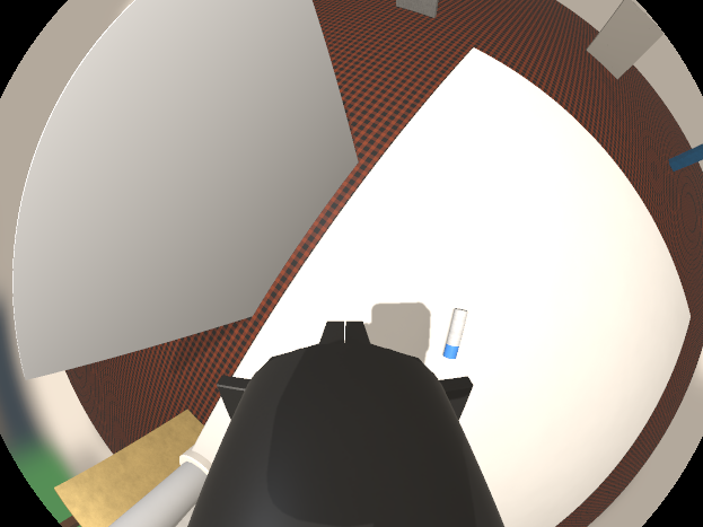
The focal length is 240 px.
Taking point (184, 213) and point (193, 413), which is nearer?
point (184, 213)

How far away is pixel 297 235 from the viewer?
108.2 centimetres

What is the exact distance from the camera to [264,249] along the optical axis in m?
0.889

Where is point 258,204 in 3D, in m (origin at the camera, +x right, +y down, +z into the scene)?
(-0.278, -0.177, 0.678)

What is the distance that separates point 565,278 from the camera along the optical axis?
210 mm

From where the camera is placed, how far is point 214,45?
23.5 cm

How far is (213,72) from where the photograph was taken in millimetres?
276

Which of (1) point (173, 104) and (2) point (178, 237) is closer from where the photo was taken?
(1) point (173, 104)

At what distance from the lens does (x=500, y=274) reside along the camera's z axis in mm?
223

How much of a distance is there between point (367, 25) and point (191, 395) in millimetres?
2942

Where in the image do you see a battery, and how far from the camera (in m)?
(455, 333), 0.214 m

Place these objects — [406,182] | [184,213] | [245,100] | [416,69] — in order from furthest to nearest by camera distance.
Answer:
[416,69], [184,213], [245,100], [406,182]

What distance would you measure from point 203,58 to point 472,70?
0.410m

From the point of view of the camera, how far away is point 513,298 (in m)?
0.220

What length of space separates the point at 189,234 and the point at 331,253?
1.438ft

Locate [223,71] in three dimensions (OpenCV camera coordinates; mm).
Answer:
(-224, -338, 290)

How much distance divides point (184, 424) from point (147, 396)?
2.114ft

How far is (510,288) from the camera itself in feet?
0.724
